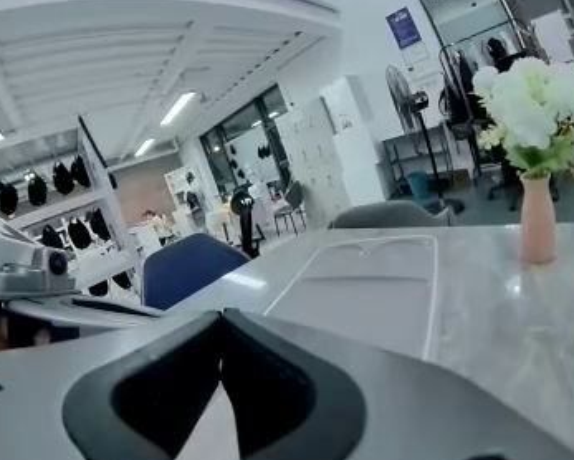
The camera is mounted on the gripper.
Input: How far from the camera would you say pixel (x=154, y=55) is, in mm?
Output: 2144 mm.
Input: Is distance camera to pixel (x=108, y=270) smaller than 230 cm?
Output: Yes.
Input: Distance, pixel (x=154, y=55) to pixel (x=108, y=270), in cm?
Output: 252.4 cm.
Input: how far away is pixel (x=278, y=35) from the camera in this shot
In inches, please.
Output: 114.6 in.
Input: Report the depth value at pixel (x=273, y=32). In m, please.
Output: 2.764 m.
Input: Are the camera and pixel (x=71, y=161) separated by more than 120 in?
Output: No.
